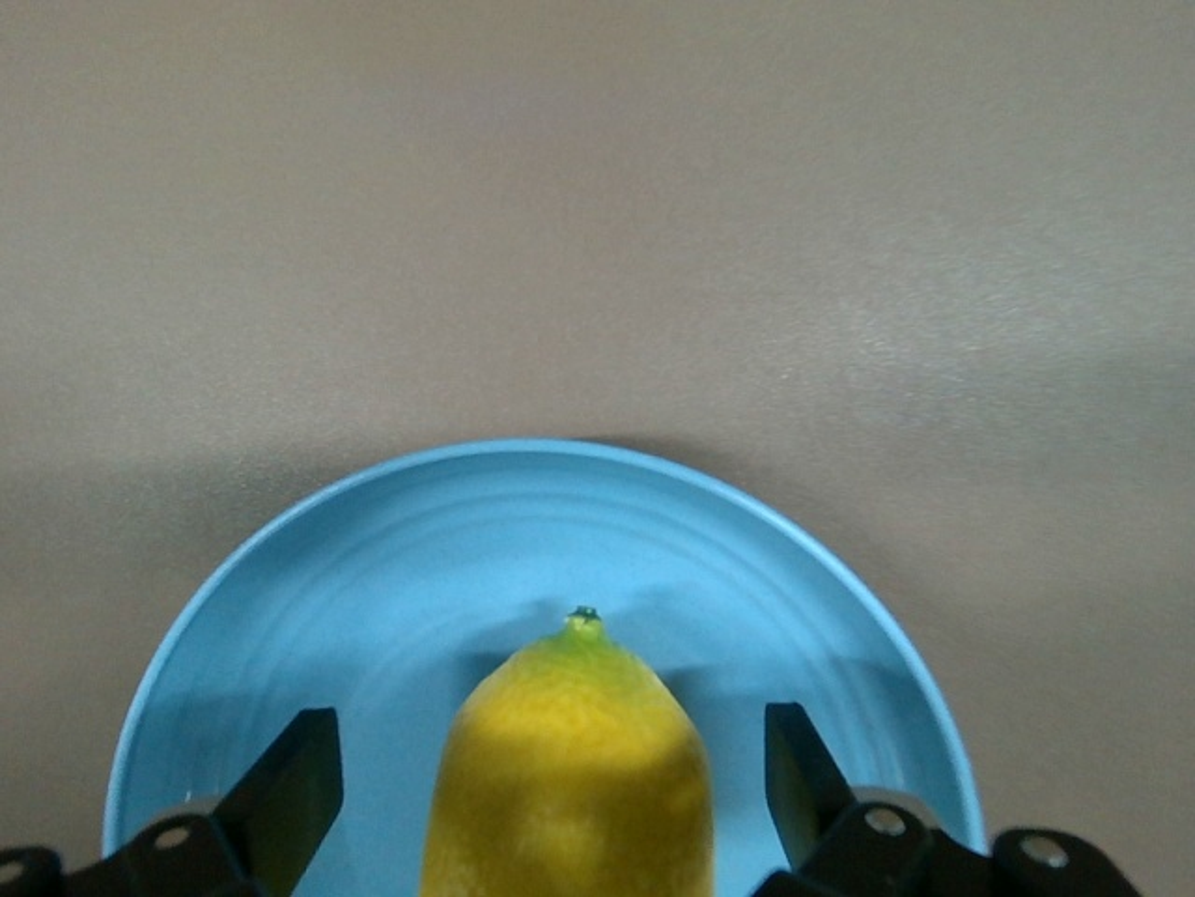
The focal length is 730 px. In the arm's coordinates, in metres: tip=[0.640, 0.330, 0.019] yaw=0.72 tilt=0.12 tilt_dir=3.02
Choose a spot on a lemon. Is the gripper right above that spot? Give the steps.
Lemon: pixel (570, 776)
Spot straight below the gripper: (554, 714)
Error right in the picture ≈ 0.008 m
Error up in the picture ≈ 0.003 m
Picture right, in the arm's axes = (cos(yaw), sin(yaw)) = (cos(0.72), sin(0.72)) = (0.752, 0.659)
Picture up, in the arm's axes = (-sin(yaw), cos(yaw)) = (-0.659, 0.752)
Move = error right × picture right + error up × picture up = 0.008 × (0.752, 0.659) + 0.003 × (-0.659, 0.752) = (0.004, 0.008) m
New position = tip + move = (0.640, 0.330) + (0.004, 0.008) = (0.644, 0.338) m
Distance to move = √(0.004² + 0.008²) = 0.009 m
Lined up (within 0.02 m)? 0.009 < 0.02, so yes
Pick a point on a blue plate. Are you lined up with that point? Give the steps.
Blue plate: pixel (279, 597)
Spot straight below the gripper: (554, 714)
Error right in the picture ≈ -0.064 m
Error up in the picture ≈ 0.027 m
Picture right, in the arm's axes = (cos(yaw), sin(yaw)) = (cos(0.72), sin(0.72)) = (0.752, 0.659)
Picture up, in the arm's axes = (-sin(yaw), cos(yaw)) = (-0.659, 0.752)
Move = error right × picture right + error up × picture up = -0.064 × (0.752, 0.659) + 0.027 × (-0.659, 0.752) = (-0.066, -0.022) m
New position = tip + move = (0.640, 0.330) + (-0.066, -0.022) = (0.574, 0.308) m
Distance to move = √((-0.066)² + (-0.022)²) = 0.070 m
Lined up (within 0.02 m)? 0.070 ≥ 0.02, so no
